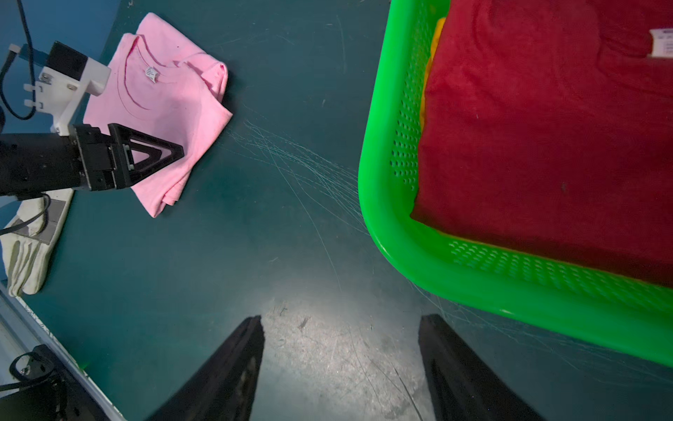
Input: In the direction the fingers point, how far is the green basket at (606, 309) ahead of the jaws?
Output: About 2.2 centimeters
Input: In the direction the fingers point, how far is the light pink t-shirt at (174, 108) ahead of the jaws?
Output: About 33.0 centimeters
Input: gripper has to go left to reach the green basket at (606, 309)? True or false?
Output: False
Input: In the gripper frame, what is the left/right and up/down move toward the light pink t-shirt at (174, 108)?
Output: 25.7 centimeters left, then 4.8 centimeters up
